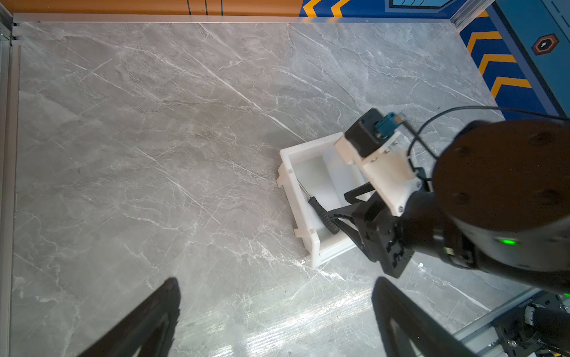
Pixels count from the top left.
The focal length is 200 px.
Depth of the point at column 46, row 69 from the viewer? I need it in centimeters.

34.3

Depth of the point at column 472, row 209 from the viewer? I need it in centimeters.

10.7

Depth of the point at column 421, row 96 from the viewer? I need it in centimeters.

51.7

Depth of the point at column 116, row 76 from the viewer? I need it in centimeters.

36.5

Depth of the point at column 119, row 48 from the viewer? I need it in centimeters.

38.1

Depth of the point at column 429, row 127 from the viewer? I need it in centimeters.

49.4

distance from the point at column 421, row 96 to the point at column 429, row 127? I need it in centimeters.

8.3

Quick one: depth of the point at column 109, row 296? I need it in centimeters.

28.0

